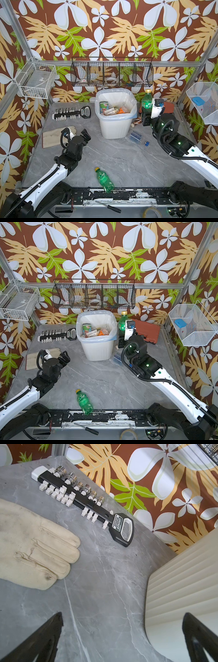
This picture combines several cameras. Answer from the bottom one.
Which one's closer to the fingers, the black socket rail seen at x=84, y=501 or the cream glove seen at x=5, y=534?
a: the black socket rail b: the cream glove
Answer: b
